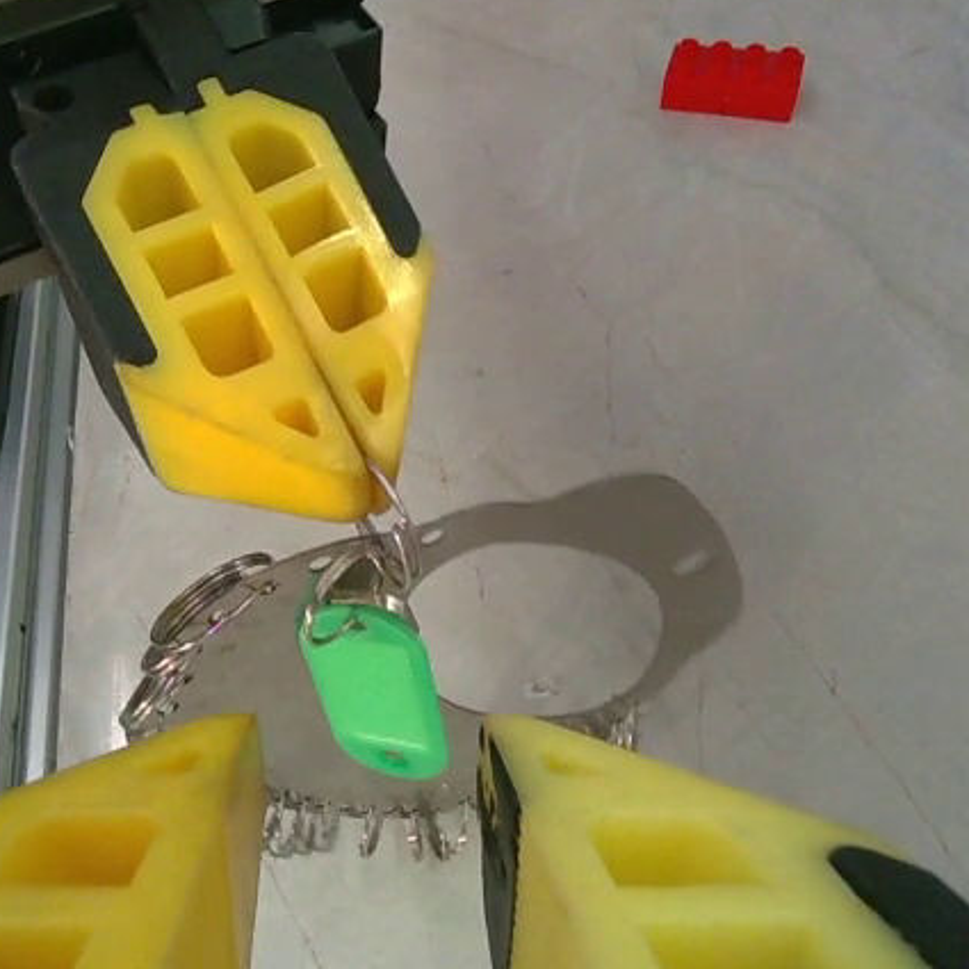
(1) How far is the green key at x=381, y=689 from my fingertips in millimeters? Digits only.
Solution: 41
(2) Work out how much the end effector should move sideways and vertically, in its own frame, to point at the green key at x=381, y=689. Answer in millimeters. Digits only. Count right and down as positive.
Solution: [2, 22]
